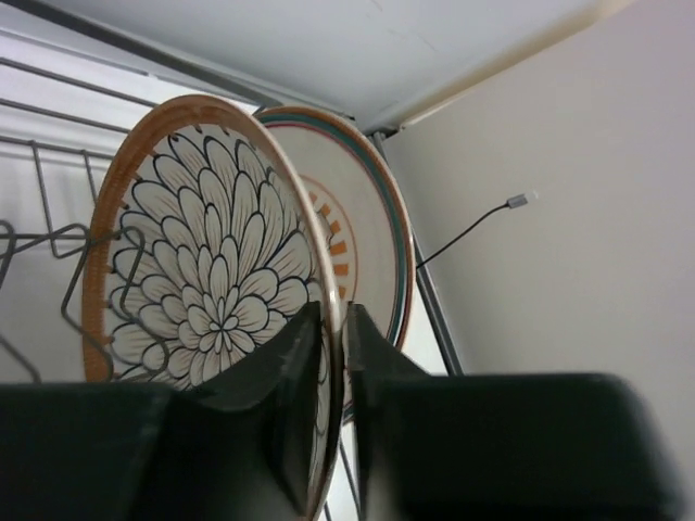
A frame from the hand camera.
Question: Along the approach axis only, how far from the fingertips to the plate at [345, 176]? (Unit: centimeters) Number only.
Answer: 11.8

